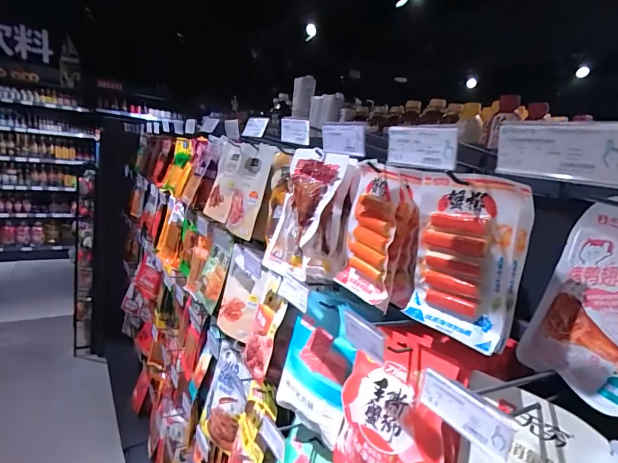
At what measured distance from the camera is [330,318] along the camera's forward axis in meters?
0.71

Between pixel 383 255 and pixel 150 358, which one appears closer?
pixel 383 255

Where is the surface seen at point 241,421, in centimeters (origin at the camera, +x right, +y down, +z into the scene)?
(-17.7, 49.4, 99.1)

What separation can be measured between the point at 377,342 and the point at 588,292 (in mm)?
273

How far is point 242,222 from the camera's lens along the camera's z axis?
933 mm

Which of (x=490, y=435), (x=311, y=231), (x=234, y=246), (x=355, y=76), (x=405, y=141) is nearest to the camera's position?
(x=490, y=435)

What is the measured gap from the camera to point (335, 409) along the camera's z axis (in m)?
0.67

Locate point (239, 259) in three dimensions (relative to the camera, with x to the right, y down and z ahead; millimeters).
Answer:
(-188, 75, 1024)

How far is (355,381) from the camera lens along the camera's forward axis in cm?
64.4

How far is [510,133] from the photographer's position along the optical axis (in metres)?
0.34

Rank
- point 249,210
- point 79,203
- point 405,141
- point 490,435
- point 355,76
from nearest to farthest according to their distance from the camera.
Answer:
point 490,435
point 405,141
point 249,210
point 355,76
point 79,203

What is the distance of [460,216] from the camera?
1.645ft

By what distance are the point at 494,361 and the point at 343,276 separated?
0.879 feet

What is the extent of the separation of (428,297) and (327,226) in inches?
9.25

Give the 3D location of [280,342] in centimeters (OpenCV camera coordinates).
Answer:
(-5.9, 23.2, 79.4)

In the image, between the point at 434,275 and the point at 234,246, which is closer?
the point at 434,275

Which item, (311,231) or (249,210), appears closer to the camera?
(311,231)

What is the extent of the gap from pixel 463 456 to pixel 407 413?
0.10 meters

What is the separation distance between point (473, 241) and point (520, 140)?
175 millimetres

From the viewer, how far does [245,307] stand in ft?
3.12

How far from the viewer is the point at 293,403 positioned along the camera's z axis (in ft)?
2.39

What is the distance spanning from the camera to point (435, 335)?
1.989ft

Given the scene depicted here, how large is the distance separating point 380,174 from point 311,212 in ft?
0.44
